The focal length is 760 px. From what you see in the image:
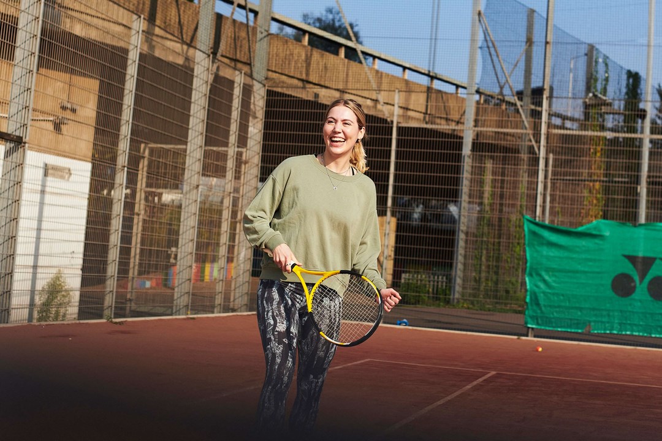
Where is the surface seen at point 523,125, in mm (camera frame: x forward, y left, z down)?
(14188, -3595, -1772)

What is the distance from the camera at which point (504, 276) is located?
11.7 m

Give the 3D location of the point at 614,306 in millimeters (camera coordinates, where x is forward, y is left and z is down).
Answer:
(9867, -3688, 1120)

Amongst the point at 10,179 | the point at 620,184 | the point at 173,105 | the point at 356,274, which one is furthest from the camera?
the point at 620,184

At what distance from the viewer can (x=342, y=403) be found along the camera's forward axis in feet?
16.1

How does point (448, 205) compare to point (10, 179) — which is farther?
point (448, 205)

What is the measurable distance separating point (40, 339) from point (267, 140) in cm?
680

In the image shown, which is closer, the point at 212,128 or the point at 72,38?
the point at 72,38

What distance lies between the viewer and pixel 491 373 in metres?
6.95

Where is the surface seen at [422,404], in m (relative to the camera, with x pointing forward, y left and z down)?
(5.12, -0.61, 1.24)

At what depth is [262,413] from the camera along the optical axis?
3006 mm

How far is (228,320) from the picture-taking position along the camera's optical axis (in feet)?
34.4

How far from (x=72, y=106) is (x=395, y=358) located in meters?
4.30

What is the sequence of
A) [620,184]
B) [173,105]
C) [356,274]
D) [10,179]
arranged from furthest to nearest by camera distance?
[620,184] → [173,105] → [10,179] → [356,274]

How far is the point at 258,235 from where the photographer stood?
2.97 metres

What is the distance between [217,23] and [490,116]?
5.50m

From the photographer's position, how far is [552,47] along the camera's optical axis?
46.9 ft

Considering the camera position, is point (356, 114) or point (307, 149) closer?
point (356, 114)

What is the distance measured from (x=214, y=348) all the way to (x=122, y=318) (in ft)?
7.21

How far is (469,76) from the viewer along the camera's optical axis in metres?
15.0

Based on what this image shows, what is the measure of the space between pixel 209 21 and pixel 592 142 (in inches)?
251

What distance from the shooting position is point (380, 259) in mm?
12086

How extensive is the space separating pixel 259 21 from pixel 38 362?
7669 mm
